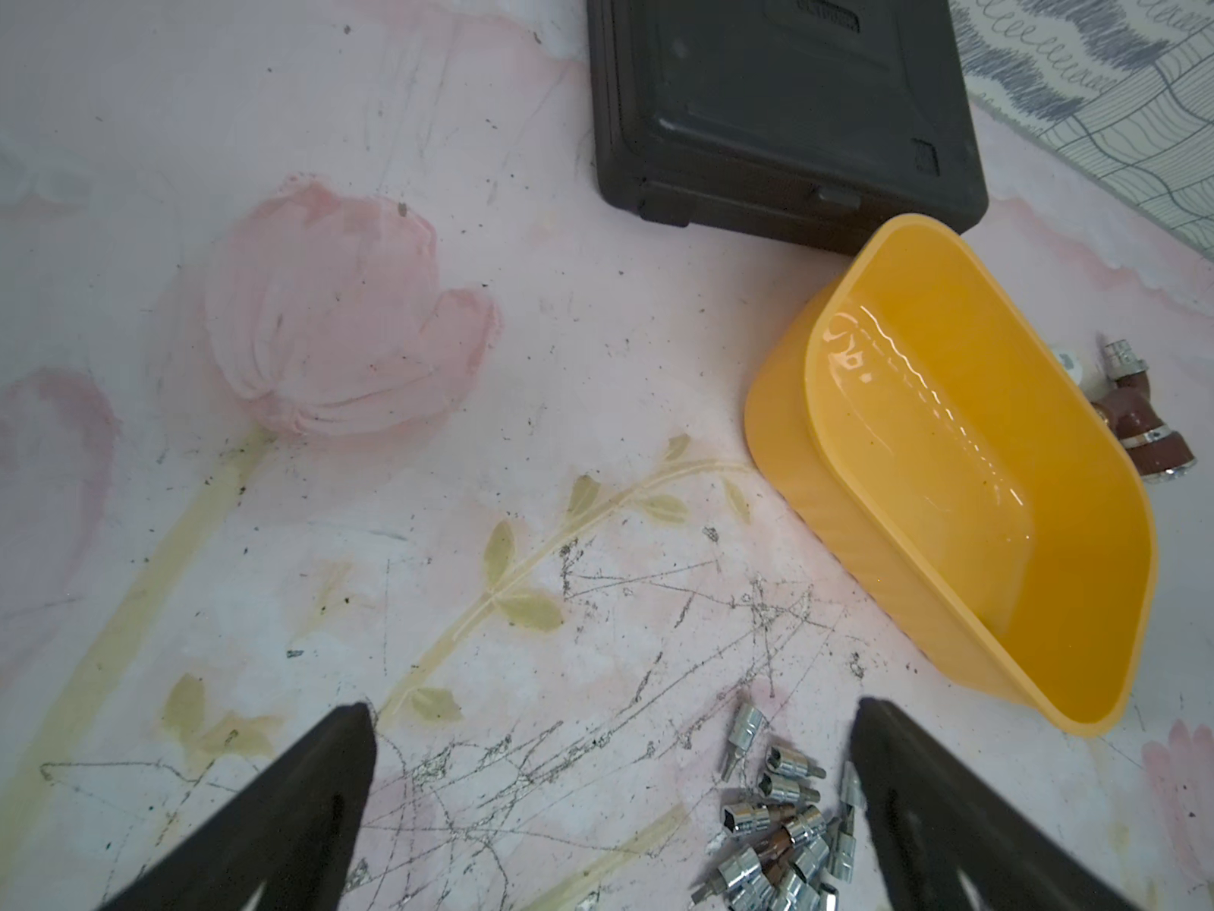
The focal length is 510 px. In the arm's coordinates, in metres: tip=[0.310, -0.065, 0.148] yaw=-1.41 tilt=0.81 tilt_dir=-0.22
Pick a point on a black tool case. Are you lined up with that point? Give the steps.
Black tool case: at (781, 115)
Where the gripper would land if it went straight down: (498, 658)
Gap right in the image ≈ 0.108 m
Gap up in the image ≈ 0.231 m
Image right, in the arm's axes = (cos(yaw), sin(yaw)) = (cos(-1.41), sin(-1.41)) = (0.160, -0.987)
Image up, in the arm's axes = (-sin(yaw), cos(yaw)) = (0.987, 0.160)
Move = gap right × image right + gap up × image up = 0.108 × (0.160, -0.987) + 0.231 × (0.987, 0.160) = (0.245, -0.070) m
New position = tip + move = (0.310, -0.065) + (0.245, -0.070) = (0.555, -0.135) m
Distance to move = √(0.245² + (-0.070)²) = 0.255 m
Lined up (within 0.02 m)? 0.255 ≥ 0.02, so no
